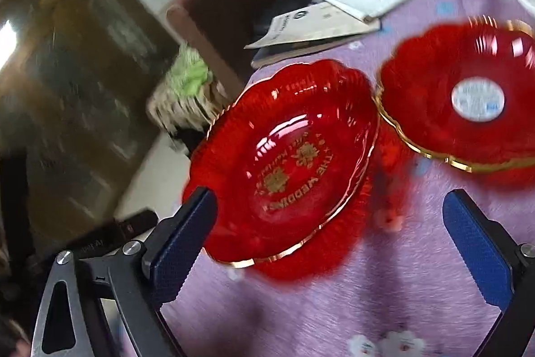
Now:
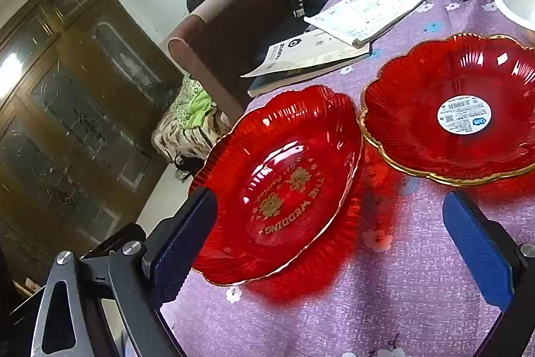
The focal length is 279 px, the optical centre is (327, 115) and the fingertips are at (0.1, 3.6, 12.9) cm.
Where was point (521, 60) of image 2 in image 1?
out of view
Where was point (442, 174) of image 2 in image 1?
[456, 157]
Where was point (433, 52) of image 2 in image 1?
[449, 35]
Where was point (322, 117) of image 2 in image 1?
[333, 92]
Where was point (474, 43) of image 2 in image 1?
[490, 30]
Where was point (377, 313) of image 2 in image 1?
[388, 295]
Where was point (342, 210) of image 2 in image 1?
[355, 191]
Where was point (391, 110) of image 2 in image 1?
[407, 90]
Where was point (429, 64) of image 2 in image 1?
[444, 46]
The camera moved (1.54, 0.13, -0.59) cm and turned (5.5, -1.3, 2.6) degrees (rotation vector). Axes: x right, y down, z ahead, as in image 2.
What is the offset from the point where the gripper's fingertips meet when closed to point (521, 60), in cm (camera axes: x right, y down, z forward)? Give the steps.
Match in image 1: out of view, so can't triangulate
Depth ≈ 18.2 cm
Right of the camera ≈ 15.7 cm
Down from the camera ≈ -4.5 cm
Offset = (right, down, depth) - fingertips = (15.7, -4.5, 18.2) - (0.1, 3.6, 12.9) = (15.6, -8.1, 5.3) cm
Between the fingers? no
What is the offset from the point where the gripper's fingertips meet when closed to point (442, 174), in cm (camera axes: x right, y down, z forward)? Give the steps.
Match in image 1: (456, 157)
Lens distortion: too large to triangulate
Depth ≈ 15.3 cm
Right of the camera ≈ 6.8 cm
Down from the camera ≈ 3.5 cm
Offset = (right, down, depth) - fingertips = (6.8, 3.5, 15.3) - (0.1, 3.6, 12.9) = (6.7, -0.1, 2.4) cm
Between the fingers? no
